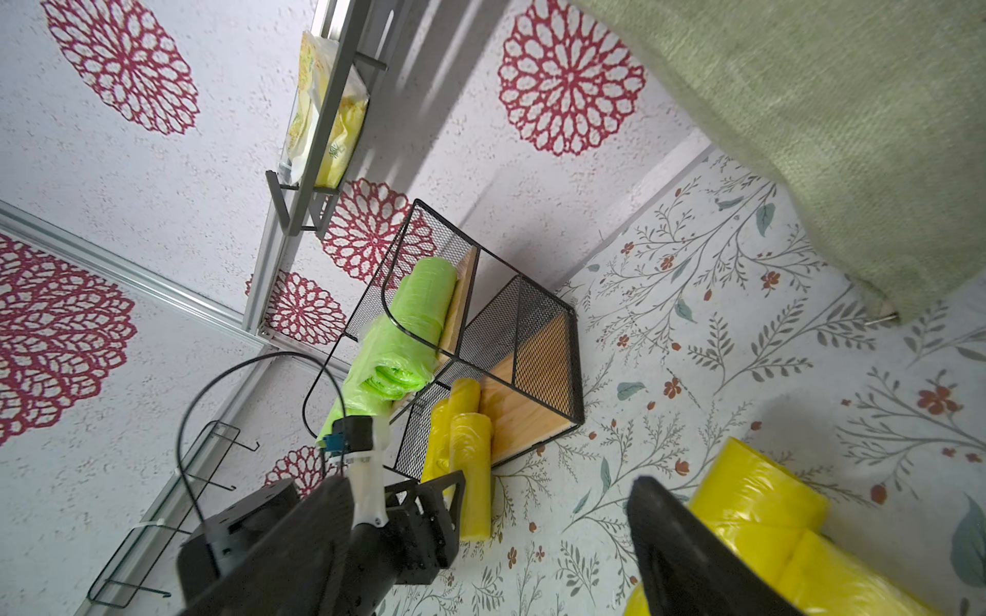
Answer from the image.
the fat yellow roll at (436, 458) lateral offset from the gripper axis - left 79 millimeters
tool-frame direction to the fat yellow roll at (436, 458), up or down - down
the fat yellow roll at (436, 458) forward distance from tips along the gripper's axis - 291 millimeters
